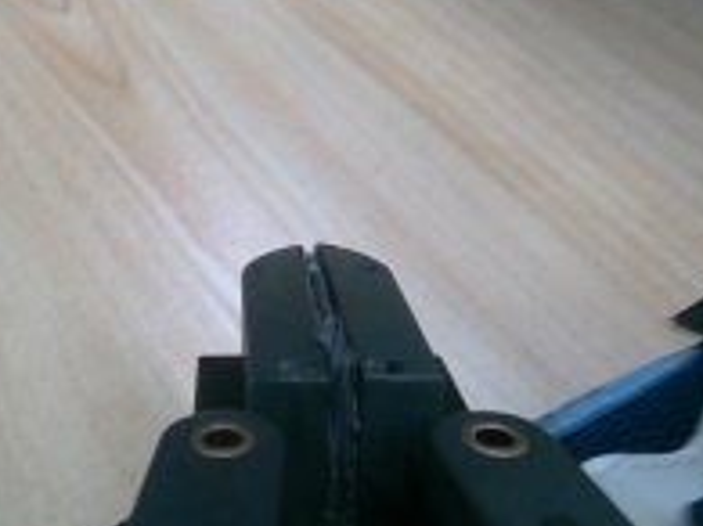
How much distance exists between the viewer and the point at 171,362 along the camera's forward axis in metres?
0.17

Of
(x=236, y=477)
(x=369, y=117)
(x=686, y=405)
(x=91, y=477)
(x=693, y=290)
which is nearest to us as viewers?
(x=236, y=477)

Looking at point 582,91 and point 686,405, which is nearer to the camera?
point 686,405

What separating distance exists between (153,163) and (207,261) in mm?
33

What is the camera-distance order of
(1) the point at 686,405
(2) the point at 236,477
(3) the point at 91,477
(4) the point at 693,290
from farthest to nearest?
(4) the point at 693,290 > (3) the point at 91,477 > (1) the point at 686,405 > (2) the point at 236,477

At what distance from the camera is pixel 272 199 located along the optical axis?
18.8 centimetres

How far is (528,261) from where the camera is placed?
7.15 inches

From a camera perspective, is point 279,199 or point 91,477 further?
point 279,199

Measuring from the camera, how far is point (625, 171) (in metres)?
0.20

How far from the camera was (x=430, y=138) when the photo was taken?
0.657 ft

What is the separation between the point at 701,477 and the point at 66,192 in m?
0.15

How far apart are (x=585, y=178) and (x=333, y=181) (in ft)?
0.20

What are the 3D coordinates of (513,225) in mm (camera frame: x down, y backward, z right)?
(-9, -187, 36)

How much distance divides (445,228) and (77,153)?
3.71 inches

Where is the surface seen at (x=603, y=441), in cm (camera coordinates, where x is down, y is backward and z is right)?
(2.2, -10.3, 3.1)

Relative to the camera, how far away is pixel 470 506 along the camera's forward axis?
0.06 m

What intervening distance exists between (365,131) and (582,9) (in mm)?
75

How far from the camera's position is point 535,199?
0.19 meters

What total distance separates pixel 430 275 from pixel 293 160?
4.6 centimetres

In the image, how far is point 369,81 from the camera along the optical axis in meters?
0.21

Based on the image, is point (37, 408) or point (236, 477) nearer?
point (236, 477)

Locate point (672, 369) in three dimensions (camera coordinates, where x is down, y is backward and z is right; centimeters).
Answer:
(1.4, -10.8, 4.1)

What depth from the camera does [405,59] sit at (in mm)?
215
